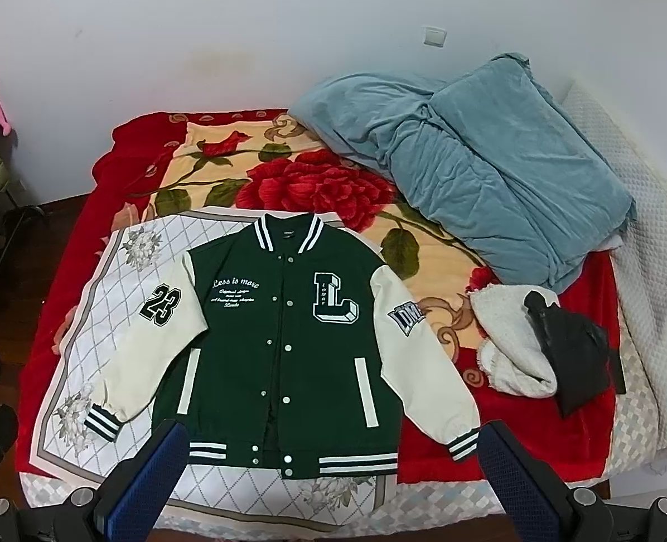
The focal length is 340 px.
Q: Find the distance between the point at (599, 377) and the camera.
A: 63.2 centimetres.
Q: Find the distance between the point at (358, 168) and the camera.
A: 110.7 centimetres.
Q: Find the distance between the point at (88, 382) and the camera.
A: 63.5 centimetres.
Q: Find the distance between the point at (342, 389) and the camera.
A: 68.8 centimetres.
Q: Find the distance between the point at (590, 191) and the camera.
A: 75.9 centimetres.
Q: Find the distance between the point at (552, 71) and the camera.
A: 105.3 centimetres.
